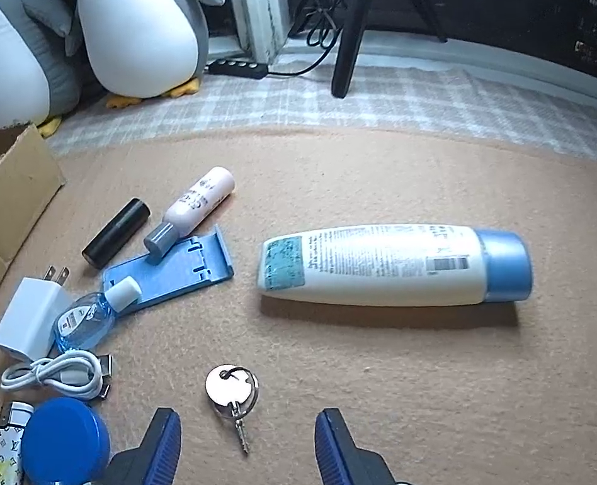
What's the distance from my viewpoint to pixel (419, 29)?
approx. 16.5 inches

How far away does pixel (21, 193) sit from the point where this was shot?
approx. 9.4 inches

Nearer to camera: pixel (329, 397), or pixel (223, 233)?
pixel (329, 397)

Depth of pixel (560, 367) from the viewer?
approx. 6.6 inches

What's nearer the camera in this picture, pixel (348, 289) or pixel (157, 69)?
pixel (348, 289)

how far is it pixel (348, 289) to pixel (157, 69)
approx. 11.7 inches

